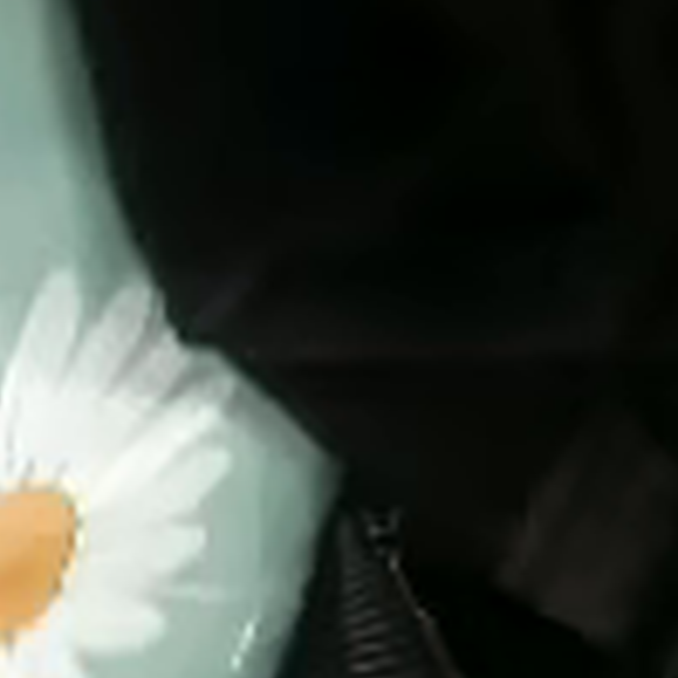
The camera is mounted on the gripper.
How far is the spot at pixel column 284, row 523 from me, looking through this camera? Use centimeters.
35.9 centimeters
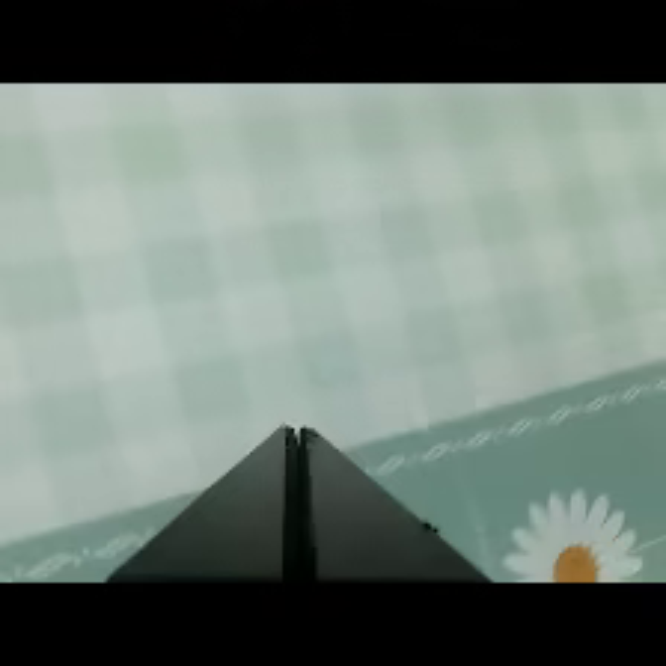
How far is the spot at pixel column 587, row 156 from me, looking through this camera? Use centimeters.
51.1 centimeters
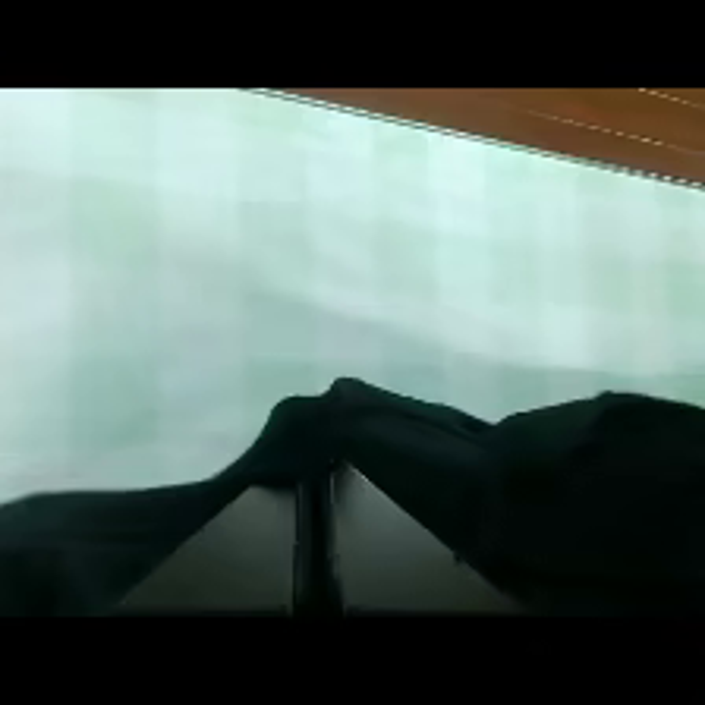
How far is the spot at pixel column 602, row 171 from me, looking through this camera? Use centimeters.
47.8 centimeters
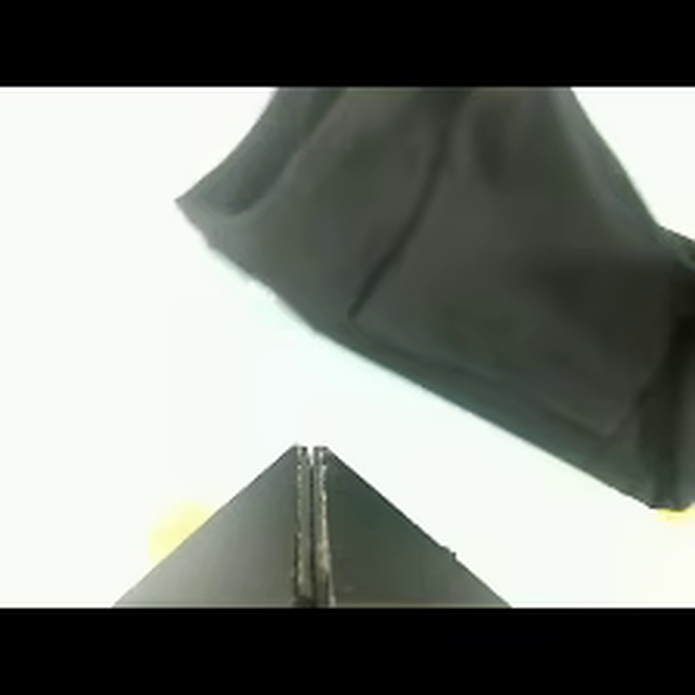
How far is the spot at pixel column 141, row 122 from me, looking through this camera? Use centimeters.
30.3 centimeters
